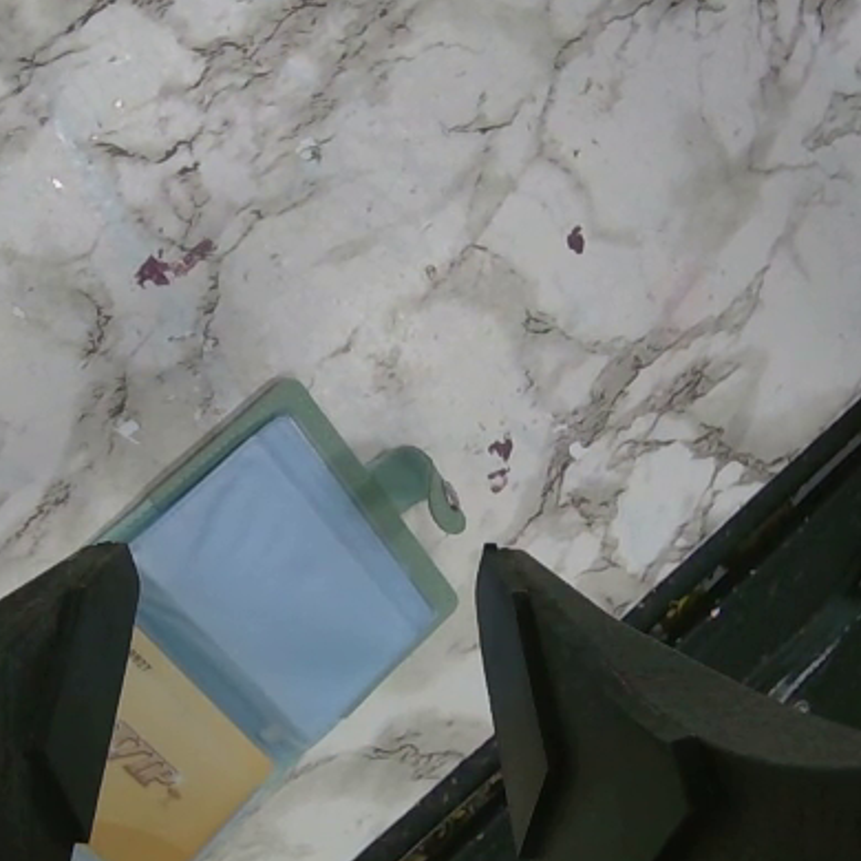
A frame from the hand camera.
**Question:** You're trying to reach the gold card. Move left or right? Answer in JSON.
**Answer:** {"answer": "left"}

